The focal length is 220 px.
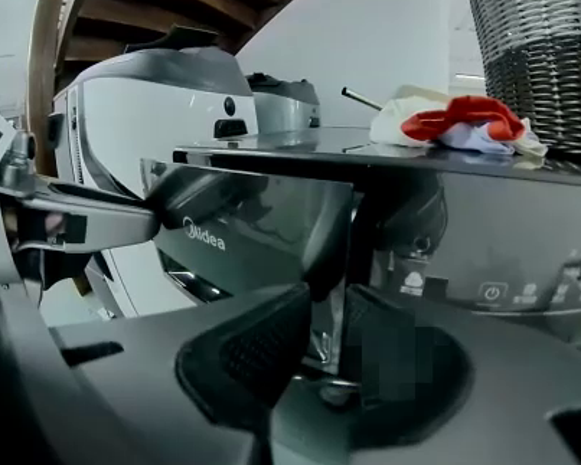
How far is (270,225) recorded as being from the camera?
4.88 inches

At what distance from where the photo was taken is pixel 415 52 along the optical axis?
96.2 cm

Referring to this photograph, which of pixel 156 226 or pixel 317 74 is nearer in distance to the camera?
pixel 156 226

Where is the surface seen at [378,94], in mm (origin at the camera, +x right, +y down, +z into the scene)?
(603, -956, 1214)

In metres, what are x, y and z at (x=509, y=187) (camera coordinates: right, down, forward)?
(0.115, -0.017, 0.078)

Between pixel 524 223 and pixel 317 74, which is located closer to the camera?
pixel 524 223

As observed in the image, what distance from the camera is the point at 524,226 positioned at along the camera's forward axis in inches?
3.18

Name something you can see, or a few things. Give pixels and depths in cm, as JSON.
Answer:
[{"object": "panel", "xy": [251, 228], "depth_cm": 13.1}]

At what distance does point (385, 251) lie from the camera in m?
0.127

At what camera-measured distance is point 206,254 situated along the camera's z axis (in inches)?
6.14

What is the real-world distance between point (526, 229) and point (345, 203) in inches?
4.26

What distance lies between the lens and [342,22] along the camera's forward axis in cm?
101.2

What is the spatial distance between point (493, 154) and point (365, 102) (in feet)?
2.678

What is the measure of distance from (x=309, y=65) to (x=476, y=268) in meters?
1.701

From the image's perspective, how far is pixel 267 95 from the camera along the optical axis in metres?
0.955

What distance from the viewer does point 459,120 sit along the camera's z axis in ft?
0.381

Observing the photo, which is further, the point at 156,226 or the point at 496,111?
the point at 156,226

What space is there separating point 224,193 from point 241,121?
1.869 ft
